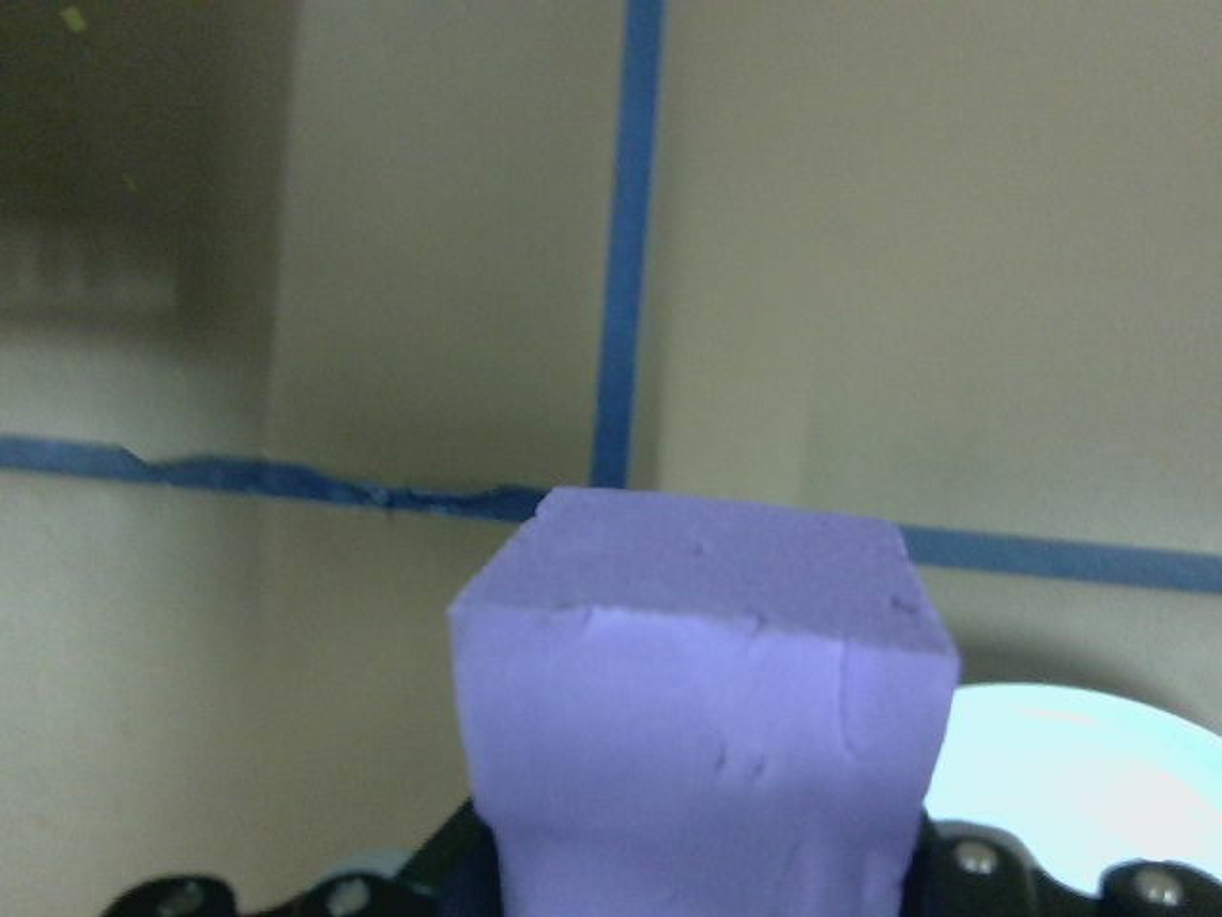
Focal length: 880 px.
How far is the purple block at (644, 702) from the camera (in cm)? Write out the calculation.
Real size ≈ 6.2 cm
Endpoints: (457, 702), (949, 702)
Size in the image = 949 - 457 = 492 px
Distance = focal length × real size / size in the image = 880 × 6.2 / 492 = 11.1 cm
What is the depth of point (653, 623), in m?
0.110
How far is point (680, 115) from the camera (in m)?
0.230
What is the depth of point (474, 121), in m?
0.235
